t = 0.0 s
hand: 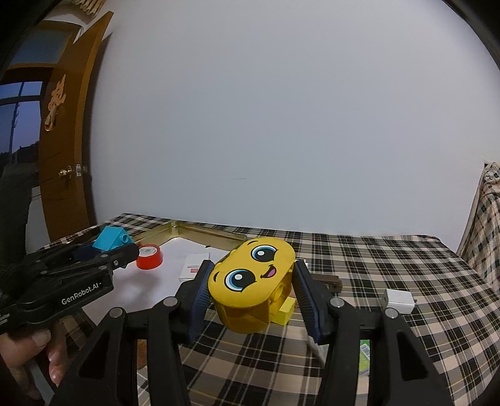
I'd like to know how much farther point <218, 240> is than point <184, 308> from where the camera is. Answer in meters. 0.307 metres more distance.
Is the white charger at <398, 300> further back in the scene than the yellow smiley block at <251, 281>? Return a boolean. True
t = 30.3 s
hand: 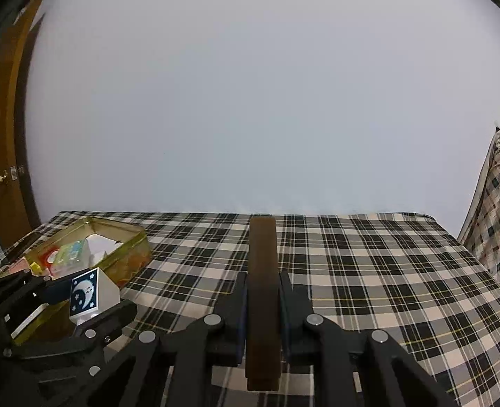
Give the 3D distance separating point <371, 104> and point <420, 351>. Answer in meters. Roughly 0.418 metres.
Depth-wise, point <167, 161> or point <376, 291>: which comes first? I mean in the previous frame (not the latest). Going with point <376, 291>.
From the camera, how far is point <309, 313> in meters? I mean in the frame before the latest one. Its depth is about 0.076 metres.
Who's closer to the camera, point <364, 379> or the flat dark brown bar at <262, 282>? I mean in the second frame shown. Point <364, 379>.
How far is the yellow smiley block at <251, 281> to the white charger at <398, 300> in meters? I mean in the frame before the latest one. Somewhere around 0.232 metres.
